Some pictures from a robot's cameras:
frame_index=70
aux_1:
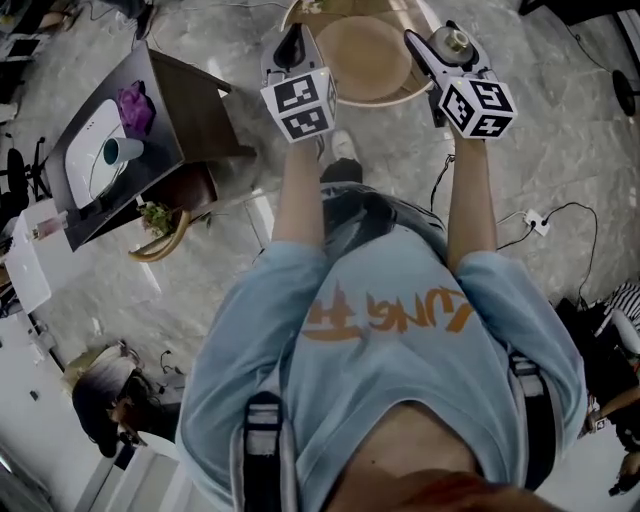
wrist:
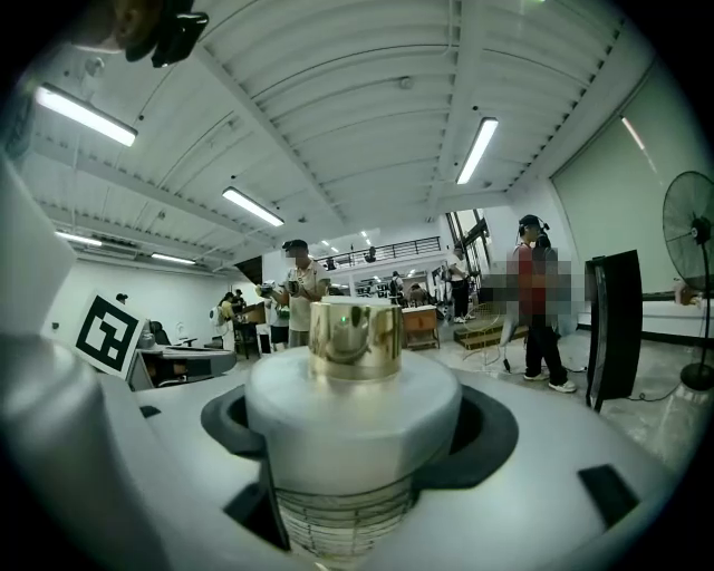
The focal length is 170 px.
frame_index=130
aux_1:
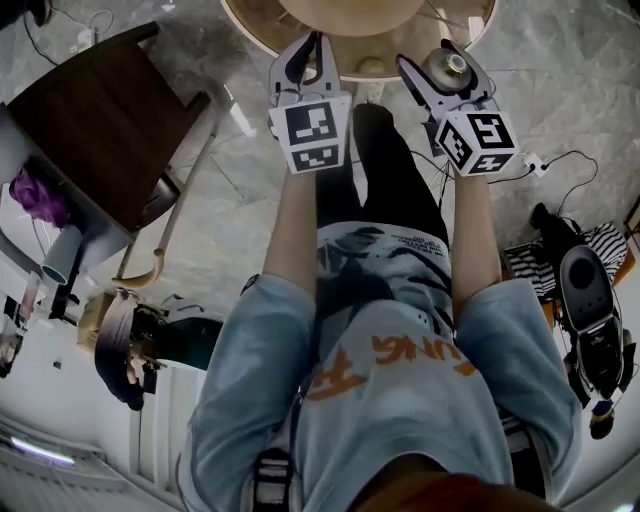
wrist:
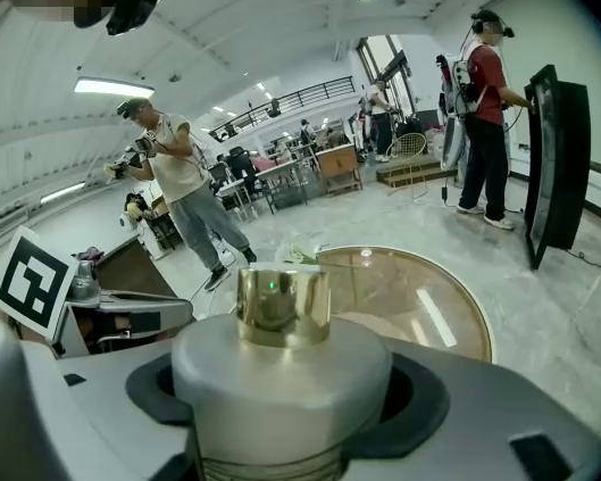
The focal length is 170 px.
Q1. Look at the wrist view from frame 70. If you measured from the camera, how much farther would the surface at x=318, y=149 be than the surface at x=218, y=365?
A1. 1.50 metres

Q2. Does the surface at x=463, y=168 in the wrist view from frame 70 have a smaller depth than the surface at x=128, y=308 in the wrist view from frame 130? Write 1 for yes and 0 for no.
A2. 0

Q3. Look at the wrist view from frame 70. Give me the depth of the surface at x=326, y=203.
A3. 2.56 metres

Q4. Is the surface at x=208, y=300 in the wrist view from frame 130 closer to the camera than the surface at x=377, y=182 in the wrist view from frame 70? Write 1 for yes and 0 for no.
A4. 1

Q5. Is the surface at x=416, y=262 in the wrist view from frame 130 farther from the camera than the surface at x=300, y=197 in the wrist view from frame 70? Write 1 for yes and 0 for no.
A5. 0

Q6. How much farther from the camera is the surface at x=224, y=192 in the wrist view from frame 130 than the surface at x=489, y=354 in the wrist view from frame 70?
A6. 0.90 metres

